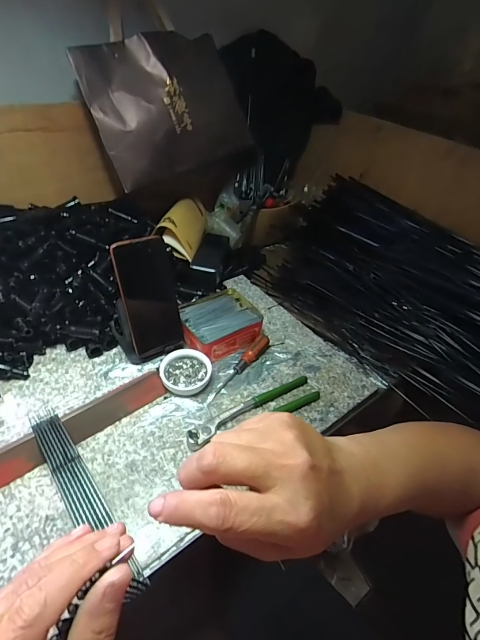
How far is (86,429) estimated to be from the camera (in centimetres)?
44.3

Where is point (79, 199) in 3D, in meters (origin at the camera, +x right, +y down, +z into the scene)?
(-0.313, -0.234, 0.679)

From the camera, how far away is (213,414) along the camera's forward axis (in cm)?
48.4

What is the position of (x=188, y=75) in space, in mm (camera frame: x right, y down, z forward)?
(-97, -465, 662)

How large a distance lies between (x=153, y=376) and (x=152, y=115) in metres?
0.448

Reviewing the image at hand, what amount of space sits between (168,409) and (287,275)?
40.9 cm

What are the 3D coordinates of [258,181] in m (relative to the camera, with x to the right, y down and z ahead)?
(0.043, -0.326, 0.818)

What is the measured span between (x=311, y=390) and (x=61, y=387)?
1.199 feet

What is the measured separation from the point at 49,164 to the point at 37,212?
0.089m

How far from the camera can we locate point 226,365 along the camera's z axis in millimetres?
554

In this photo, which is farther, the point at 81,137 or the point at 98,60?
the point at 81,137

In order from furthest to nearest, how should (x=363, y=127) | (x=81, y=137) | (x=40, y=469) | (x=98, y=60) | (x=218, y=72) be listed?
1. (x=363, y=127)
2. (x=218, y=72)
3. (x=81, y=137)
4. (x=98, y=60)
5. (x=40, y=469)

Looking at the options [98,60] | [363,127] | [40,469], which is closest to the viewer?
[40,469]

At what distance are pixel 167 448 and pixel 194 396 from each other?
8.5 cm

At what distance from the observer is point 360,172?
808 mm

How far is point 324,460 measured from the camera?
8.12 inches

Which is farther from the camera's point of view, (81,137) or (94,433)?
(81,137)

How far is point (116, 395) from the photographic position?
469mm

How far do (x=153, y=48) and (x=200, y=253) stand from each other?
1.163ft

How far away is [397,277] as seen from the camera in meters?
0.662

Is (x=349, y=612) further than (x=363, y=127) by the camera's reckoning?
No

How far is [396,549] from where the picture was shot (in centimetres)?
86.7

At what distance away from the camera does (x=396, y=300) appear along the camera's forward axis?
63.3cm
